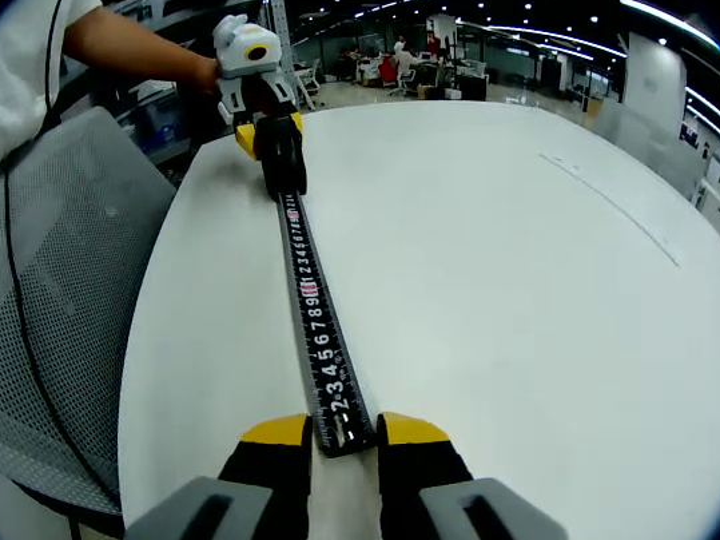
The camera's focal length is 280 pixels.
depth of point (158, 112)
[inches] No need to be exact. approximately 36 inches
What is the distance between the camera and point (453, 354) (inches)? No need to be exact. approximately 6 inches
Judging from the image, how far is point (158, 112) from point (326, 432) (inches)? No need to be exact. approximately 58 inches
